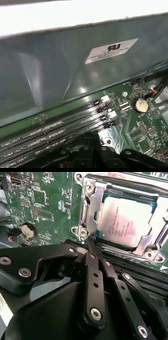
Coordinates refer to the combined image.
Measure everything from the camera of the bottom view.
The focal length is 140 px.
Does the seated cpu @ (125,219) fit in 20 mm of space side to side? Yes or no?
no
